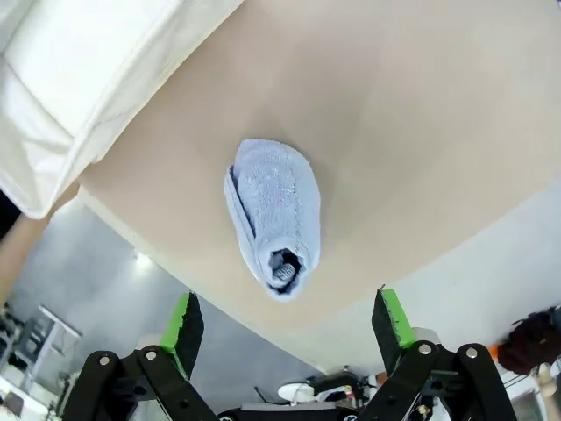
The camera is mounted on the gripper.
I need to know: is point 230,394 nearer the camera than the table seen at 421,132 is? No.
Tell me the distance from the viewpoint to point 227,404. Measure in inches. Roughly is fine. About 116 in.
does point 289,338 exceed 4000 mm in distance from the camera No.
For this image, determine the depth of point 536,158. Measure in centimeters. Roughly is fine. About 29 cm.
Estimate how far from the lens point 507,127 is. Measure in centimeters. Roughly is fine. About 28 cm.
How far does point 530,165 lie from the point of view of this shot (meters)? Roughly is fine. About 0.30 m.
